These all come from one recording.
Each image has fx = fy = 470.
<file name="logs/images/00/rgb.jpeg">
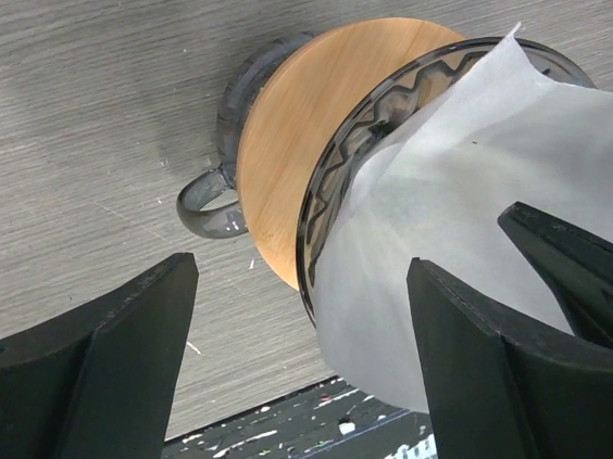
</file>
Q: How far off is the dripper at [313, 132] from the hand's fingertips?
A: Distance is 5.3 centimetres.
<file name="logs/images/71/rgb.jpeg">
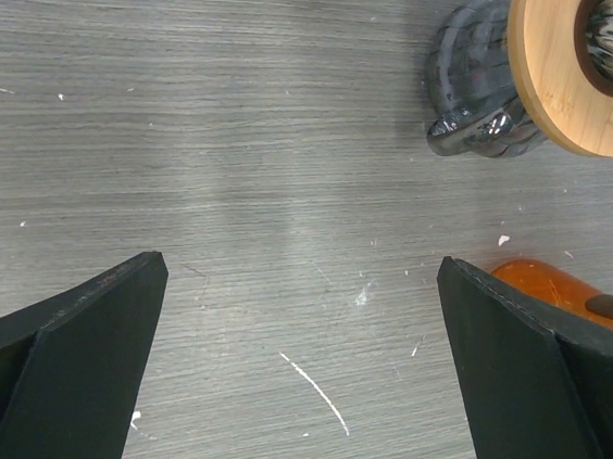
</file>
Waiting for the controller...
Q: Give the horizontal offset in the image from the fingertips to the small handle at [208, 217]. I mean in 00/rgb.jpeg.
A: 4.1 centimetres left to line up with the small handle at [208, 217].
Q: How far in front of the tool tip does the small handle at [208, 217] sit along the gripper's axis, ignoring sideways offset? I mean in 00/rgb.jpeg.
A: The small handle at [208, 217] is 4.8 centimetres ahead.
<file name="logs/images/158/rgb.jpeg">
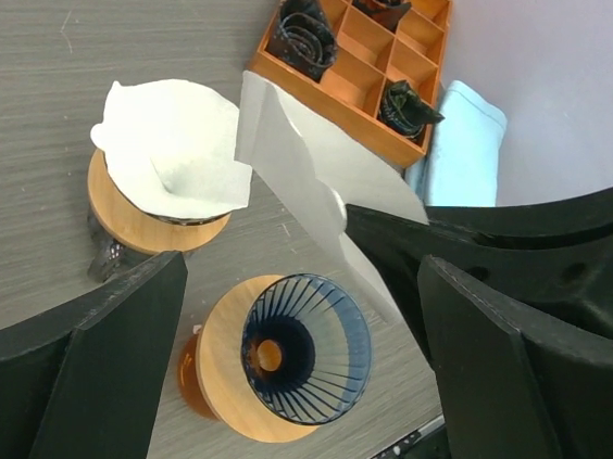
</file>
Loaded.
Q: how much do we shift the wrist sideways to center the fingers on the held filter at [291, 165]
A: From here, 0.3 centimetres left.
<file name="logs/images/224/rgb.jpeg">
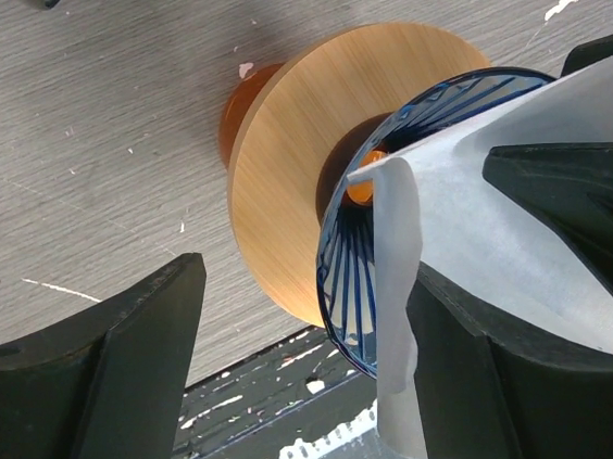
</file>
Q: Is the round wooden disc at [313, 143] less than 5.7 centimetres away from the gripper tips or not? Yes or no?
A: yes
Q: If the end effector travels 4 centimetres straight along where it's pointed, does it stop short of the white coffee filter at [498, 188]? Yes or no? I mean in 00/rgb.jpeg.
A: no
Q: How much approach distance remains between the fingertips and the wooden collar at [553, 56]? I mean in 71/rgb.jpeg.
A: The wooden collar at [553, 56] is 11.6 centimetres ahead.
